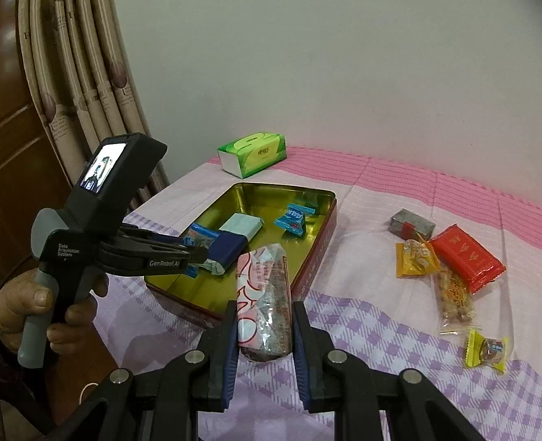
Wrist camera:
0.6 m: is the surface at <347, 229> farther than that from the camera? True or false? false
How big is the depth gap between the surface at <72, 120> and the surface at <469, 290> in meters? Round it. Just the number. 0.52
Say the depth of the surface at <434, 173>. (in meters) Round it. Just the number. 0.45
